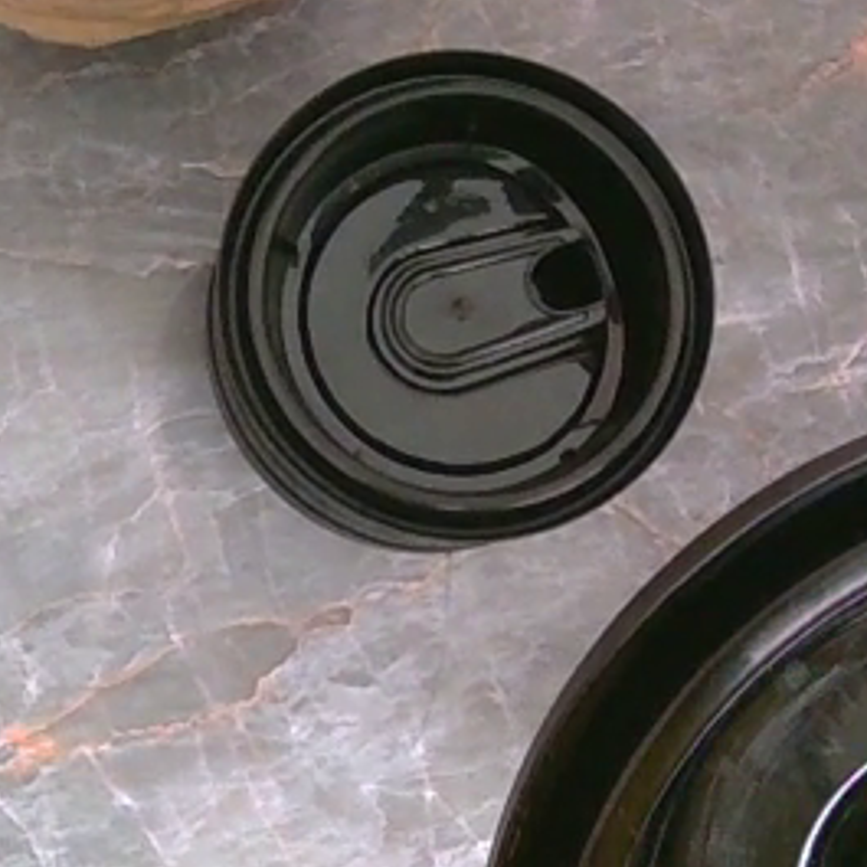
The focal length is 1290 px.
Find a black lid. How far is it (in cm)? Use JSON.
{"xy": [459, 299], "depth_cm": 24.8}
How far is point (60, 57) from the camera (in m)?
0.267
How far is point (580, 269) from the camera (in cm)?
24.8
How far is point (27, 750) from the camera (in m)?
0.254
